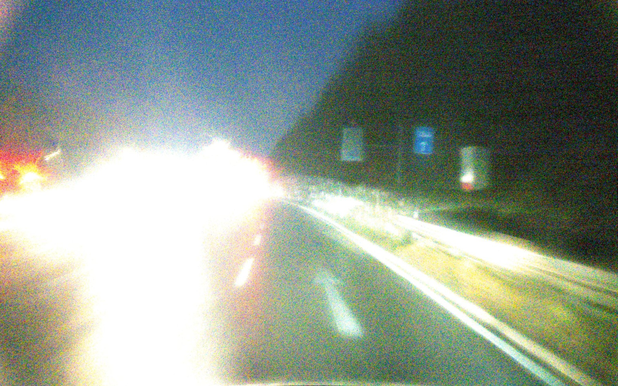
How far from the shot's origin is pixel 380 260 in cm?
1124

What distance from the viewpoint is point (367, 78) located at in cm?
3484

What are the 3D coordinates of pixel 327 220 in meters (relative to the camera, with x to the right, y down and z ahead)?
(0.63, 1.41, 24.97)

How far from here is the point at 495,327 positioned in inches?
231

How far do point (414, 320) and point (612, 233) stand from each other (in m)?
3.52

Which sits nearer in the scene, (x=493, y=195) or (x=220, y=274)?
(x=220, y=274)

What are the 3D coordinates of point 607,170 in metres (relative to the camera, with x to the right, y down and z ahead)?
(4.70, -0.30, 8.32)

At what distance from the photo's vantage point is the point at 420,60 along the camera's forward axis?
12.9 meters

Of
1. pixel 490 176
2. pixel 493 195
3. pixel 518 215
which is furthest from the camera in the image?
pixel 490 176

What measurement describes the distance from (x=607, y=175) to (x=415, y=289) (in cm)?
388

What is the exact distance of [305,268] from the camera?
976cm

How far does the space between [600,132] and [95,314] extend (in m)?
11.5

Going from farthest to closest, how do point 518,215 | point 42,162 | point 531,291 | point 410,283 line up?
point 42,162 → point 518,215 → point 410,283 → point 531,291

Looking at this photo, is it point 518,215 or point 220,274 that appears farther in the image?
point 518,215

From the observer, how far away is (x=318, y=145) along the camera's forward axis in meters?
63.7

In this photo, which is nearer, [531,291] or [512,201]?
[531,291]

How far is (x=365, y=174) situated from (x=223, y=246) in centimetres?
2639

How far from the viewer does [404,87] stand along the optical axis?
518 inches

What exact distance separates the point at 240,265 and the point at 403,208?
691cm

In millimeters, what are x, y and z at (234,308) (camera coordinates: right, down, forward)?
(-1000, 1433, 6552)

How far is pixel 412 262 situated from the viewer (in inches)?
396

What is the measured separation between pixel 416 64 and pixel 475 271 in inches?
271

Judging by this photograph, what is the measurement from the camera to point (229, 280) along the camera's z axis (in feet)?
28.1
